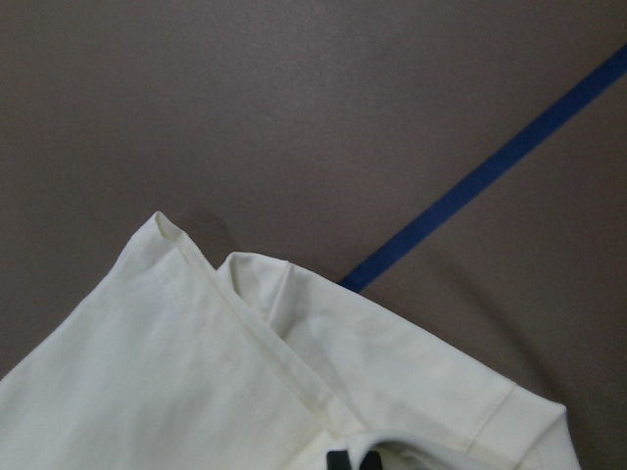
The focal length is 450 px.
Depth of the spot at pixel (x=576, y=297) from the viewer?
19.9 cm

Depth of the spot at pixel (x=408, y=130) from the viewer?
21.6 cm

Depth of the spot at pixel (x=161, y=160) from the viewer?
23.0 cm

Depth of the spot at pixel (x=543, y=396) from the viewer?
19.5 cm

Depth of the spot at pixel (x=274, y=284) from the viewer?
20.7 cm

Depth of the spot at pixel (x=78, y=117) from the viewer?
23.8 cm

